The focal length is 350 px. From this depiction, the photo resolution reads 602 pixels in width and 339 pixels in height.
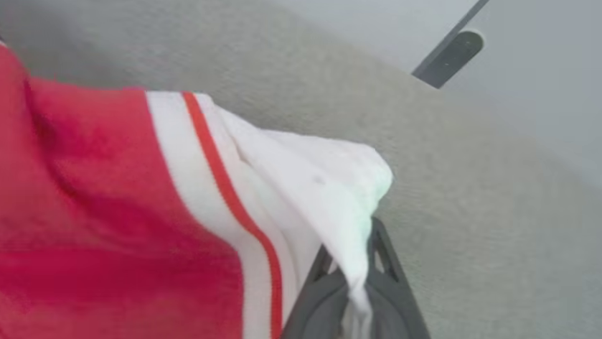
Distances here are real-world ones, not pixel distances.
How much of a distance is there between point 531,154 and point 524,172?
0.025 meters

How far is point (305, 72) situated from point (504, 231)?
20.8 cm

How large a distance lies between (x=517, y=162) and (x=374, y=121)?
0.512 feet

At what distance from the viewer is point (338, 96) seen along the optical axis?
0.881 feet

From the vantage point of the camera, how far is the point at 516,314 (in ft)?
0.832

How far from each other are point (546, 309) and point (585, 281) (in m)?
0.066

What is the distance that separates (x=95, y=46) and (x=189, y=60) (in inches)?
2.03

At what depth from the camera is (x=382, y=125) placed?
27.2 centimetres

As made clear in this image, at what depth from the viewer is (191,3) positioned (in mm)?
257

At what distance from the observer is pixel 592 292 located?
0.288 meters

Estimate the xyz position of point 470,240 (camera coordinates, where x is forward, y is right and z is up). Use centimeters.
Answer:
(26.2, 13.1, -5.6)

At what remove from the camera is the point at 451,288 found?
0.797 ft

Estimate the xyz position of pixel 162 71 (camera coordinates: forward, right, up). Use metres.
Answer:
(0.230, -0.084, 0.060)

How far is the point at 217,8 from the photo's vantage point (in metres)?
0.263

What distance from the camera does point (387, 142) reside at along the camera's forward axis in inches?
10.53

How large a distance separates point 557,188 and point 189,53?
34.7 centimetres

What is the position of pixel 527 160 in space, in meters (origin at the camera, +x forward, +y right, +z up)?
(0.317, 0.219, 0.008)

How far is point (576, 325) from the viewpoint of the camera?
0.270 m
